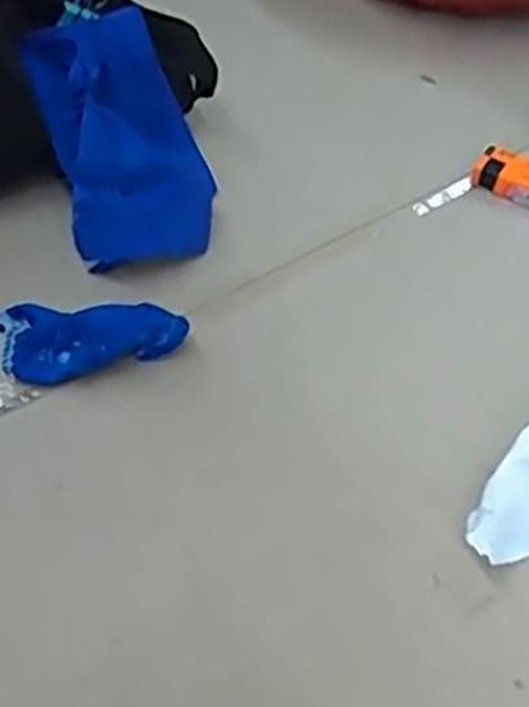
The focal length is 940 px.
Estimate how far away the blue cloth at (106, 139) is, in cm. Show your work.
Edges: (88, 18), (158, 260)
Real size ≈ 12.0 cm
Apparent size = √((158 − 88)² + (260 − 18)²) = 252 px
Depth = focal length × real size ÷ apparent size = 940 × 12.0 ÷ 252 = 44.8 cm
